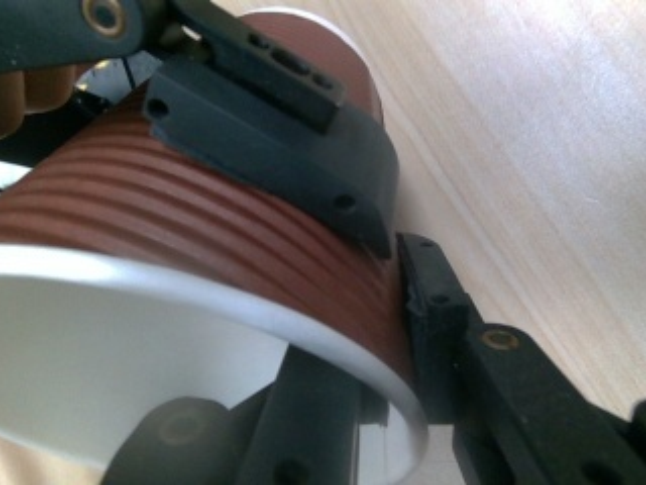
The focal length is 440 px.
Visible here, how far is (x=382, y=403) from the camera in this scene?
7.2 cm

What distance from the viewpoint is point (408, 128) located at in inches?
6.95

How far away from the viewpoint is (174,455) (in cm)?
5.2

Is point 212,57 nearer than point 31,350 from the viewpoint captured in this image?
Yes

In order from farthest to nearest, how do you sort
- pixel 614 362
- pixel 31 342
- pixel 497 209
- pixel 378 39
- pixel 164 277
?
1. pixel 378 39
2. pixel 497 209
3. pixel 614 362
4. pixel 31 342
5. pixel 164 277

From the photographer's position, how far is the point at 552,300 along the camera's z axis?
0.144 m

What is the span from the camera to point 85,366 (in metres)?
0.129

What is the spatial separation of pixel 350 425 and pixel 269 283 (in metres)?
0.022

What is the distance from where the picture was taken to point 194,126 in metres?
0.067

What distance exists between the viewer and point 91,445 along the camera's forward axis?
0.128 metres

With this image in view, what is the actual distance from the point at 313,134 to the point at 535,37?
0.127 metres

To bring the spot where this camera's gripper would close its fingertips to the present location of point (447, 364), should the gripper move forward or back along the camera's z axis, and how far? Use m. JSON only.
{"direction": "back", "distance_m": 0.036}

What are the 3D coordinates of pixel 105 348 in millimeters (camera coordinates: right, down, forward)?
(-64, 31, 133)

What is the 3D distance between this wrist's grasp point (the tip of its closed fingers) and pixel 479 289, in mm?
62

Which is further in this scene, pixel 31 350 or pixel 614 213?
pixel 614 213

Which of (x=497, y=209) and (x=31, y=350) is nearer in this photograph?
(x=31, y=350)

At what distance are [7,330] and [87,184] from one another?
5.7 centimetres

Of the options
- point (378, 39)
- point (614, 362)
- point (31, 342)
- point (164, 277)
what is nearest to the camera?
point (164, 277)

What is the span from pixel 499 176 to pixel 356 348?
11.6cm

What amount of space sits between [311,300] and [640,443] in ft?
0.153

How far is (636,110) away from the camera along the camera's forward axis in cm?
13.6

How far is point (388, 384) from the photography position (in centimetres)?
6.8

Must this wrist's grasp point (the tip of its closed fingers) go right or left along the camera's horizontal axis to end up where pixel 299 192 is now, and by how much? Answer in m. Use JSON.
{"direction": "left", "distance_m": 0.019}

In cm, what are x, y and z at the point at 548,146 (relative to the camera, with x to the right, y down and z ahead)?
(7.9, -3.4, 14.9)

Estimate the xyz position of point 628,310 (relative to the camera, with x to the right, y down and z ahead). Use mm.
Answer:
(97, 21, 133)

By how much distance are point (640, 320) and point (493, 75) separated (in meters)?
0.098

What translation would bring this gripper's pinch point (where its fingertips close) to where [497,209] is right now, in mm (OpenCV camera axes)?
(49, -19, 44)
